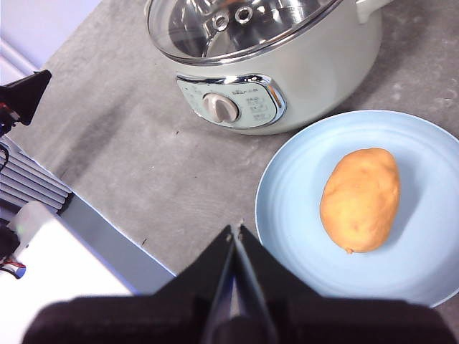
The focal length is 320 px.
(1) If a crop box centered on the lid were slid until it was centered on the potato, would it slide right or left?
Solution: right
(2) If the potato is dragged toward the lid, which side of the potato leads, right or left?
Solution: left
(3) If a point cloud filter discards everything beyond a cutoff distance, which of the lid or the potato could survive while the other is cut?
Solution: the potato
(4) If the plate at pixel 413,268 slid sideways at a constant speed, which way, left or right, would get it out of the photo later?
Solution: left
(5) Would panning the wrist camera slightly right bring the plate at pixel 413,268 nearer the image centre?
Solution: yes
